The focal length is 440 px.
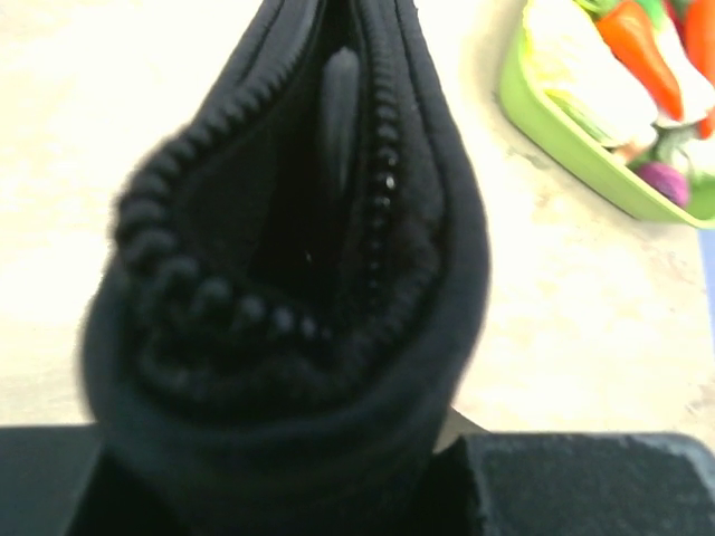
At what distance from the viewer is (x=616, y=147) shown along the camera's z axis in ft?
1.746

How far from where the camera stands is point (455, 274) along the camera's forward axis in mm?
66

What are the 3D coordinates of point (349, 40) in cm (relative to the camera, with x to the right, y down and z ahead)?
(-0.3, -4.5, 8.4)

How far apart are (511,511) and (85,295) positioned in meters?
0.413

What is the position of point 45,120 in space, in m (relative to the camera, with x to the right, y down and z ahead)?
(-0.272, -0.129, 0.366)

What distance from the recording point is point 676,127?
54.0 centimetres

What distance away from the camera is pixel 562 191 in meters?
0.556

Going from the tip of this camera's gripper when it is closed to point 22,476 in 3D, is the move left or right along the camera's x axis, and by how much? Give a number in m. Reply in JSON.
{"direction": "left", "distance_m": 0.016}

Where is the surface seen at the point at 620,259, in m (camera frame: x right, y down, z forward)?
(0.344, -0.016, 0.580)

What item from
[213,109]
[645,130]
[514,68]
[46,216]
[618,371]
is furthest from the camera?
[618,371]

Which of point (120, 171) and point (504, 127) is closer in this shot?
point (120, 171)

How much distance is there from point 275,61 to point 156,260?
0.145 ft

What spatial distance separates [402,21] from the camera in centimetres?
8.5

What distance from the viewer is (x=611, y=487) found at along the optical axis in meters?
0.031

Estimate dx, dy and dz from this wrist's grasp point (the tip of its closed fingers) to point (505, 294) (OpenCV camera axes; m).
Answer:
(0.173, 0.002, 0.361)

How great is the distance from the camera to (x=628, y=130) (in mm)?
493

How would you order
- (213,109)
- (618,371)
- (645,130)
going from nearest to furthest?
(213,109) < (645,130) < (618,371)

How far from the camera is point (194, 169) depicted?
2.62 inches

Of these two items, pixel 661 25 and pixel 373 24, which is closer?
pixel 373 24

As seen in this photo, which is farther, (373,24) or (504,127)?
(504,127)

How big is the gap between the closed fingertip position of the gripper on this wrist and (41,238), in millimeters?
336

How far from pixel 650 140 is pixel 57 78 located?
24.69 inches

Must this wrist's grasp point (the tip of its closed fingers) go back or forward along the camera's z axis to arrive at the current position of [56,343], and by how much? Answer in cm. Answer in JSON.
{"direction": "forward", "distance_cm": 20.3}

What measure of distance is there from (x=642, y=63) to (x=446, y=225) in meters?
0.536

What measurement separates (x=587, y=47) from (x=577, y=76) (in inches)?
1.13

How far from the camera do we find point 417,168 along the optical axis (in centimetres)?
7.2

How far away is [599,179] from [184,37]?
1.609ft
